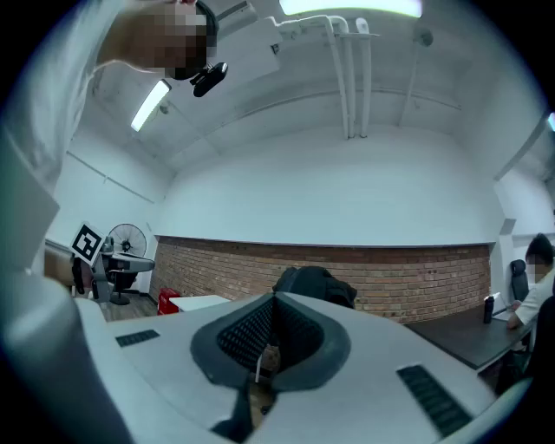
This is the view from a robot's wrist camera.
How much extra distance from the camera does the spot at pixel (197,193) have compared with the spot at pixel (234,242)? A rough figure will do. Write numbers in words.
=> fifty centimetres
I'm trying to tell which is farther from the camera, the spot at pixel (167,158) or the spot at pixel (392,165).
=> the spot at pixel (167,158)
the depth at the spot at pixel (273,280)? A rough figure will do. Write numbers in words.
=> one hundred twenty-two centimetres
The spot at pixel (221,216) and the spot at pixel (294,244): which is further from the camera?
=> the spot at pixel (221,216)
